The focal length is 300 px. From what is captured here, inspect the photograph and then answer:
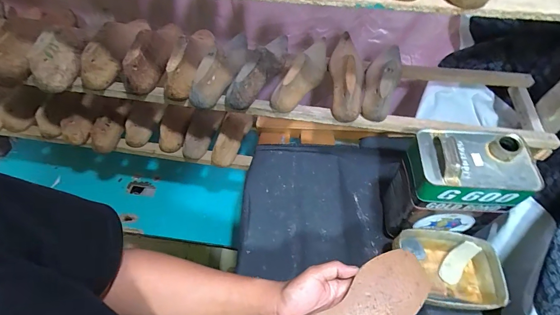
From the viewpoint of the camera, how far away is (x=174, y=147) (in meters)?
0.779

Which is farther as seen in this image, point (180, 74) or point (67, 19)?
point (67, 19)

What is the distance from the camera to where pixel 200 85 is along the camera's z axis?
56.2 centimetres

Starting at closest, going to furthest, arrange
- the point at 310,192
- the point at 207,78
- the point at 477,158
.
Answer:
the point at 477,158, the point at 207,78, the point at 310,192

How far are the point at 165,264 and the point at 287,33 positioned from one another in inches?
31.38

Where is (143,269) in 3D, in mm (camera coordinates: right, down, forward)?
(-187, 153, 419)

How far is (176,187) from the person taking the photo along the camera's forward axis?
102.7cm

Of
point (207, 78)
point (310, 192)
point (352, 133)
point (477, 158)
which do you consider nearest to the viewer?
point (477, 158)

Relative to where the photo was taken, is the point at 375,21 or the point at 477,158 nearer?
the point at 477,158

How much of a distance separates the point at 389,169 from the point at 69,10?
3.116ft

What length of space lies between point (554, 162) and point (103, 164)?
129.7 centimetres

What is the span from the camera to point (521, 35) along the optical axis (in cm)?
66.5

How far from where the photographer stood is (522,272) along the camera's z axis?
2.455 ft

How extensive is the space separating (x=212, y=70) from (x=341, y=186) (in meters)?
0.390

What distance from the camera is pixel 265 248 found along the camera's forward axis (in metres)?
0.620

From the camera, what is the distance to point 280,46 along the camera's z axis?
0.714 metres

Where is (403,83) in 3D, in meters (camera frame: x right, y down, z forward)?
(0.447, -0.268, 1.072)

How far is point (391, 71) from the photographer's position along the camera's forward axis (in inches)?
22.58

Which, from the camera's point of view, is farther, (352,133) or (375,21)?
(375,21)

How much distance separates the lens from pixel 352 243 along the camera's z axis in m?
0.639

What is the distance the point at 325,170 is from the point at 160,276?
42.8cm

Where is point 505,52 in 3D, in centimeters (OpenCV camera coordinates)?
(56.4, -26.3, 73.5)

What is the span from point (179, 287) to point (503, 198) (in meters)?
0.493
